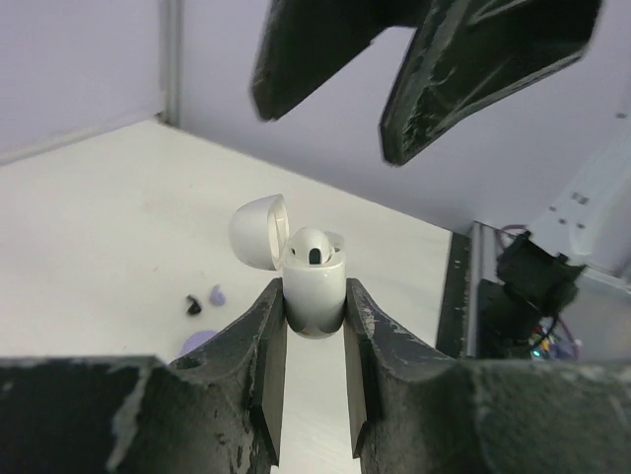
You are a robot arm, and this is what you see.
(1) What distance is the case at pixel (314, 291) from the camera at?
Solution: The distance from the camera to the case at pixel (314, 291) is 11.4 cm.
(2) The spot at (139, 35) or the spot at (270, 53): which one is nearer the camera?
Solution: In the depth comparison of the spot at (139, 35) and the spot at (270, 53), the closer one is the spot at (270, 53).
(3) camera to the spot at (111, 36) distance pls
Solution: The distance between the lens and the spot at (111, 36) is 69.8 cm.
(4) How far away from the viewer does the spot at (218, 448) sit?
Solution: From the look of it, the spot at (218, 448) is 5.5 cm from the camera.
(5) Tell me the distance from the camera to the spot at (244, 386).
Solution: The camera's distance to the spot at (244, 386) comes out to 6.2 cm.
(6) Camera distance of the spot at (5, 240)?
Solution: The estimated depth of the spot at (5, 240) from the camera is 46.8 cm.
